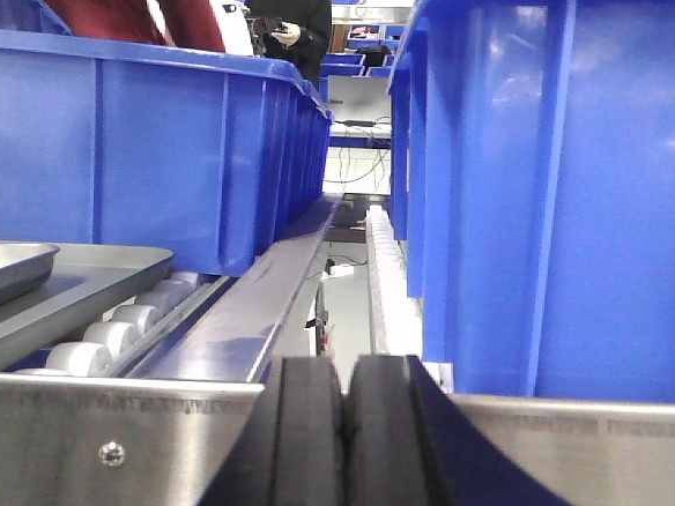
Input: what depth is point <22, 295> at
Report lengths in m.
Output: 0.356m.
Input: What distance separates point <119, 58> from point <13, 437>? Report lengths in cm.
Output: roughly 32.3cm
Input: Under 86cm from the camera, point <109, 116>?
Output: yes
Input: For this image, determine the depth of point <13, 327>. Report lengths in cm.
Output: I'd estimate 26.0cm.
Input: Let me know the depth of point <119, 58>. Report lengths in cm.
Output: It's roughly 42.1cm from the lens.
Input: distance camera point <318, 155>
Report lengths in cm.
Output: I'd estimate 82.7cm.
